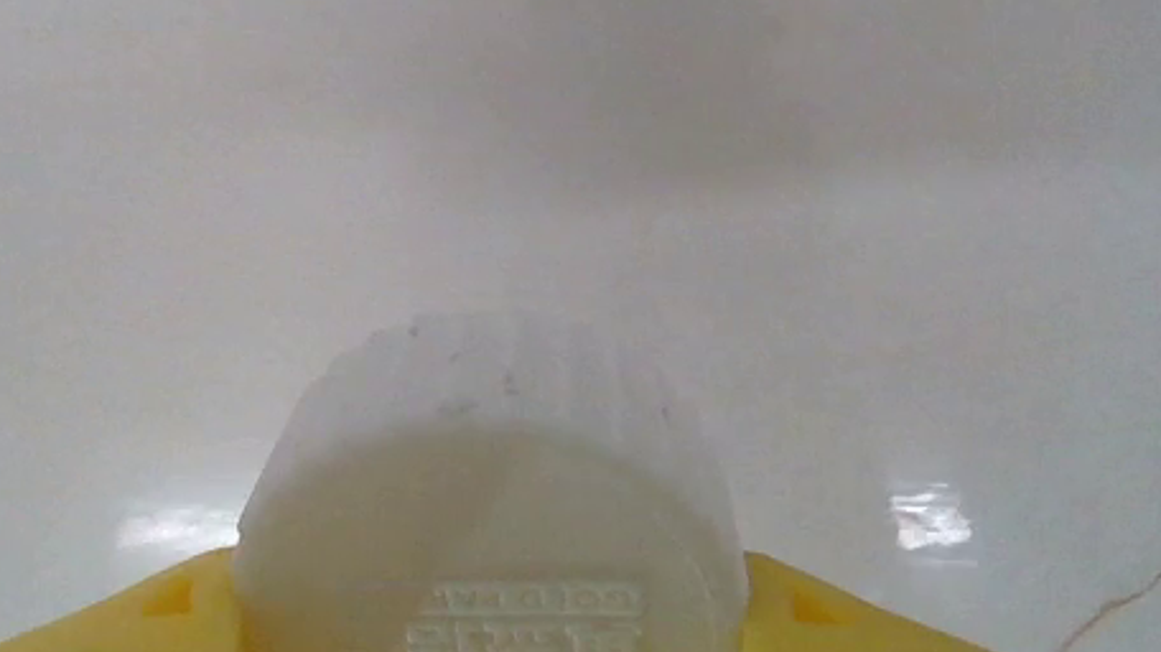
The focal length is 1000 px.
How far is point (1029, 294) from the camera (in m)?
0.127
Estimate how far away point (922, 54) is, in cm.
12.0
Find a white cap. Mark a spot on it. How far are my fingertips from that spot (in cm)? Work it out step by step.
Where the fingertips would meet: pixel (498, 612), depth ≈ 9.4 cm
White cap: pixel (492, 579), depth ≈ 7.7 cm
Ahead = object depth - fingertip depth = 7.7 - 9.4 = -1.7 cm
Right of the fingertips ≈ -0.1 cm
Down from the fingertips ≈ -0.9 cm
Straight-line distance = sqrt(ahead^2 + right^2 + down^2) = sqrt((-1.7)^2 + (-0.1)^2 + (-0.9)^2) = 1.9 cm
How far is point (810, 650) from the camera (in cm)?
7.3
